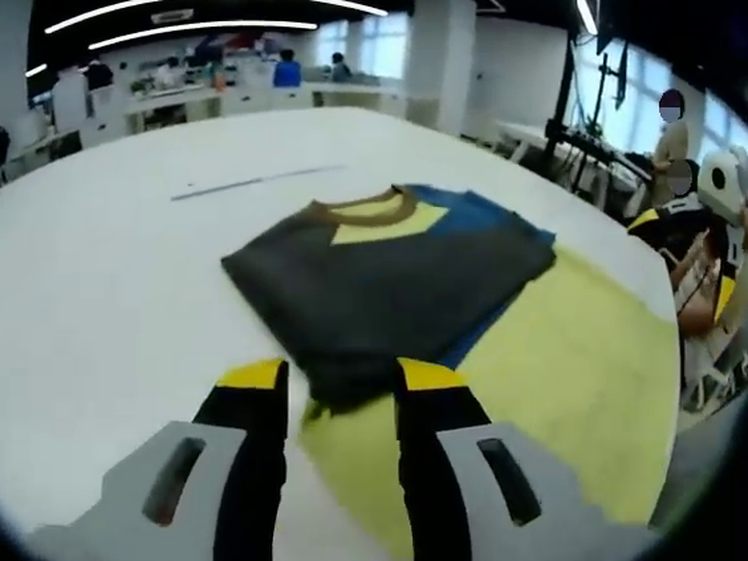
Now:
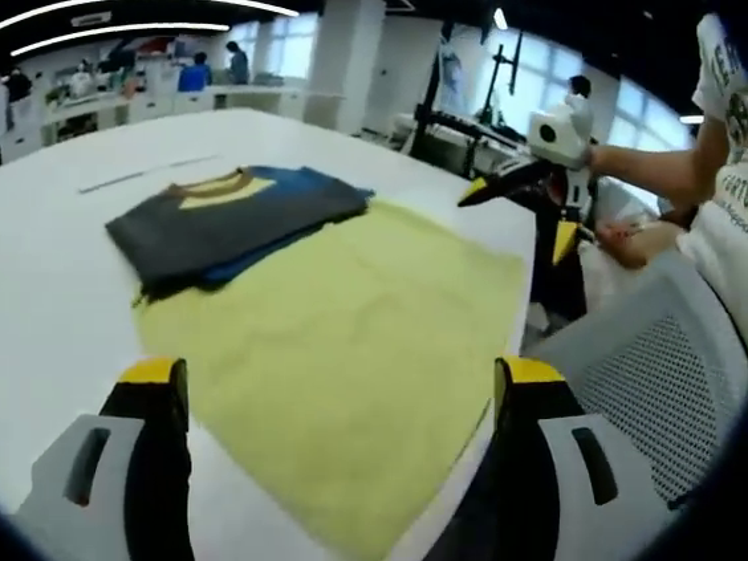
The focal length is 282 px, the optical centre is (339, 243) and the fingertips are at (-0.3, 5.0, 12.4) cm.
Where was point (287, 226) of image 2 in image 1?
[494, 287]
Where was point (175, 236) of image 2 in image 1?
[340, 289]
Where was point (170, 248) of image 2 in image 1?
[338, 309]
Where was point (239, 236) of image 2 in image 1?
[436, 295]
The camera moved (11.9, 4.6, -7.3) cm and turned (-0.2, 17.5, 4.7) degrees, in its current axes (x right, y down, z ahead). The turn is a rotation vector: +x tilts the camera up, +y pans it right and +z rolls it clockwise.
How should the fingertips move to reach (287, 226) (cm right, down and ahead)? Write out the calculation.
Match in image 1: (494, 287)
Lens distortion: too large to triangulate
Depth by eye ≈ 30.5 cm
Right of the camera = (x - centre x) × depth / focal length = (287 - 339) × 30.5 / 282 = -5.6 cm
Down from the camera = (y - centre y) × depth / focal length = (226 - 243) × 30.5 / 282 = -1.8 cm
From the fingertips = (right, down, depth) - fingertips = (-5.6, -1.8, 30.5) - (-0.3, 5.0, 12.4) = (-5.3, -6.8, 18.1) cm
Would the fingertips close on that exact spot? no
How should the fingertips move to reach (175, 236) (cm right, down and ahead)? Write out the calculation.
Match in image 1: (340, 289)
Lens distortion: too large to triangulate
Depth by eye ≈ 25.2 cm
Right of the camera ≈ -16.6 cm
Down from the camera ≈ -0.7 cm
From the fingertips = (right, down, depth) - fingertips = (-16.6, -0.7, 25.2) - (-0.3, 5.0, 12.4) = (-16.3, -5.7, 12.8) cm
Would the fingertips close on that exact spot? no
